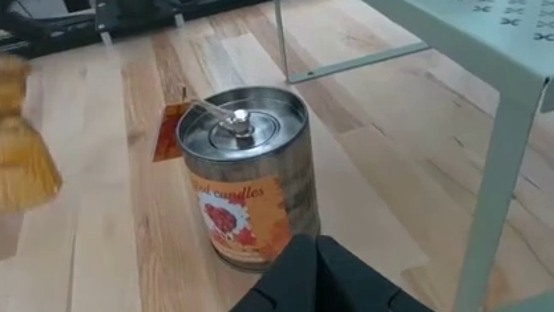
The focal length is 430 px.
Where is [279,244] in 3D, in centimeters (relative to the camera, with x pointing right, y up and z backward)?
(0.2, -5.3, -25.5)

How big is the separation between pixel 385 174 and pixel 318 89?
0.481 ft

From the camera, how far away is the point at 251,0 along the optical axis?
0.677m

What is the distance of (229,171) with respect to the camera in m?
0.221

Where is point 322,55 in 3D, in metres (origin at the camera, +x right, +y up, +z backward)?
(0.051, 0.114, -0.502)

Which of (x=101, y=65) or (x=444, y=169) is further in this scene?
(x=101, y=65)

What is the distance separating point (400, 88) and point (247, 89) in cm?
20.9

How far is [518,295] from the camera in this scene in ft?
0.758

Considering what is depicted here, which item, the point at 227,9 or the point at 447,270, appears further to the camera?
the point at 227,9

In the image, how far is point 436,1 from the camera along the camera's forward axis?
176mm

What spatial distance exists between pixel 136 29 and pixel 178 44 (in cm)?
9.6

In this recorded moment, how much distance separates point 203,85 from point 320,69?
12.8cm

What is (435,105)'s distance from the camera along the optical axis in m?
0.392

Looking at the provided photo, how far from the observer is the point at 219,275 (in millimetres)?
268

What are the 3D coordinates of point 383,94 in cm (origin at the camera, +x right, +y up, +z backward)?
(10.1, 5.8, -41.9)

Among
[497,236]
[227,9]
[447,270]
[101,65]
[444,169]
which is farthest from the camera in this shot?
[227,9]

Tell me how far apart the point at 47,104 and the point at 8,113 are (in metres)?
0.235

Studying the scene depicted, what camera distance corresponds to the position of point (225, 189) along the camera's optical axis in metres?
0.228

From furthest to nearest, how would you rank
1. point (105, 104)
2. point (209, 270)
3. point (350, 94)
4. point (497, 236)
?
1. point (105, 104)
2. point (350, 94)
3. point (209, 270)
4. point (497, 236)

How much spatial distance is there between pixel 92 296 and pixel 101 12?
0.488 m

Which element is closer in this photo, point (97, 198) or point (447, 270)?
point (447, 270)

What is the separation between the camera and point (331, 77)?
45.9 centimetres

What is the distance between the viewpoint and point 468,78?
0.421m
